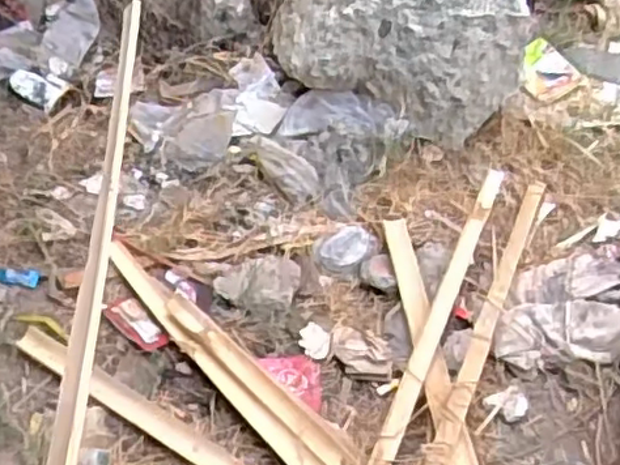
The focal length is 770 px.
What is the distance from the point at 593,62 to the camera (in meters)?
1.137

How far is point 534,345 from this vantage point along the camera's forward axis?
86.9 centimetres

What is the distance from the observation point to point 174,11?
1.123 metres

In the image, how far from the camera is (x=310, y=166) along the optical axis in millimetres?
1002

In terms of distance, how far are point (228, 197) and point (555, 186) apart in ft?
1.418

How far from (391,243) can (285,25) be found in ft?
1.224

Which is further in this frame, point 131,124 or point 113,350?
point 131,124

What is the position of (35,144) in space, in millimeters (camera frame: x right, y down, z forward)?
(-380, -123, 1061)

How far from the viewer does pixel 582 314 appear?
0.883 m

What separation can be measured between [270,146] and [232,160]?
63 mm

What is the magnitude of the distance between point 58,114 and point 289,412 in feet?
1.908

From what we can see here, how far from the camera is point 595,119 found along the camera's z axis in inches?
42.07

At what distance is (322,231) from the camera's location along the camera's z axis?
3.174 ft

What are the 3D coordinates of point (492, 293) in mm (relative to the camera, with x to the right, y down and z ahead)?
(210, 70, 890)

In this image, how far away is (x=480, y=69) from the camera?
0.971m

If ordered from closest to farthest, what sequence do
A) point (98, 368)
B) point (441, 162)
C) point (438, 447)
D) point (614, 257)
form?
point (438, 447)
point (98, 368)
point (614, 257)
point (441, 162)

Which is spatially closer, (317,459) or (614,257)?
(317,459)

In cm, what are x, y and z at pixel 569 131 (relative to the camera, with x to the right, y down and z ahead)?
(35.7, -14.0, 105.9)

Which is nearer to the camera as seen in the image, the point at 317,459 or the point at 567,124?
the point at 317,459

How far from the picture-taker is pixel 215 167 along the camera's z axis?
103.7cm

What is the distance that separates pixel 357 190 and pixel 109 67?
440 millimetres

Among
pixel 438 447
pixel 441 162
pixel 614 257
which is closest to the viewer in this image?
pixel 438 447

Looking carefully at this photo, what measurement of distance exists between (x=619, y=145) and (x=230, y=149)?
0.527 metres
